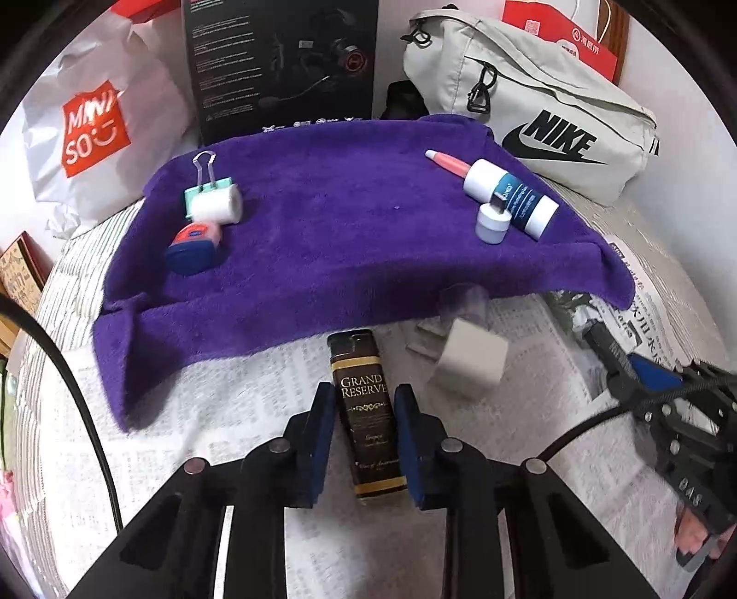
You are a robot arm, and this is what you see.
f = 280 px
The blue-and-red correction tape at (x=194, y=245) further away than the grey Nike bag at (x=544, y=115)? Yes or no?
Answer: no
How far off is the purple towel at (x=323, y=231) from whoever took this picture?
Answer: ~17.9 cm
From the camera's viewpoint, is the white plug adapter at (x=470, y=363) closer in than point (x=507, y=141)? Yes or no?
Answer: yes
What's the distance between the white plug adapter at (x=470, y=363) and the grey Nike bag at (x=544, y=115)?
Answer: ~30.1 cm
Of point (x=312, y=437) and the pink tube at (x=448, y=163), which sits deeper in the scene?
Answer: the pink tube at (x=448, y=163)
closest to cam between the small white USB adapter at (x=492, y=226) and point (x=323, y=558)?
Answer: point (x=323, y=558)
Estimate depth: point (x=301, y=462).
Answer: ~7.3 cm
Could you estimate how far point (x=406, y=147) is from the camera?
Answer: ~25.0 cm
